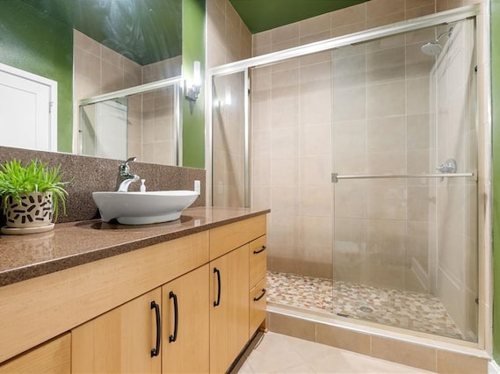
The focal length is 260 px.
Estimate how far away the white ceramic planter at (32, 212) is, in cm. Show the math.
Opposite edges: (5, 210), (53, 210)
True size ~ 14.0 cm
Apparent size = 53 - 5 = 48 px
Depth = focal length * true size / apparent size = 260 * 14.0 / 48 = 75.8 cm
